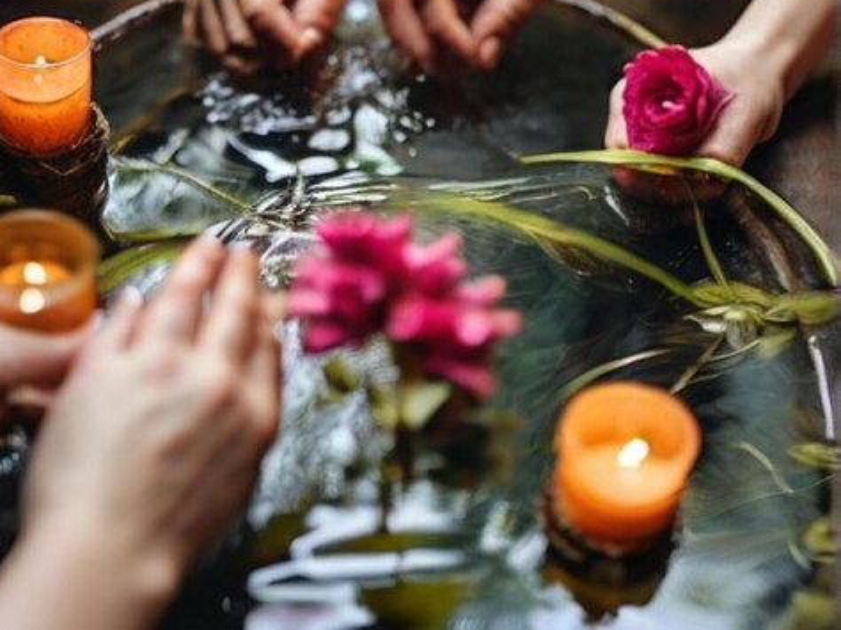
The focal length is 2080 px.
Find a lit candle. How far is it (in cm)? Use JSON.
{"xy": [623, 460], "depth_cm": 85.4}
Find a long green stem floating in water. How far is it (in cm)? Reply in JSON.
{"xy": [721, 174], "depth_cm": 99.3}
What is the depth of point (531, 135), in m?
1.097
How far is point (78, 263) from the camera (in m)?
0.821
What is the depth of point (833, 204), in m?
1.095
